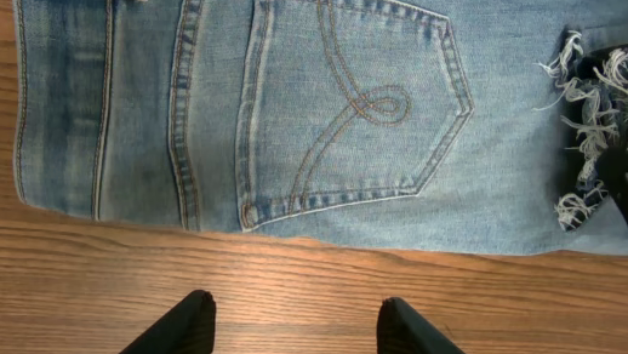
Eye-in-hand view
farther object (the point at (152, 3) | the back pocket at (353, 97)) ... The back pocket at (353, 97)
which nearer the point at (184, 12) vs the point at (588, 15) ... The point at (184, 12)
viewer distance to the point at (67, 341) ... 0.272 m
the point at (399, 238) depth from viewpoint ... 0.262 m
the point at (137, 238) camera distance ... 0.257 m
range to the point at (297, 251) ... 0.283 m
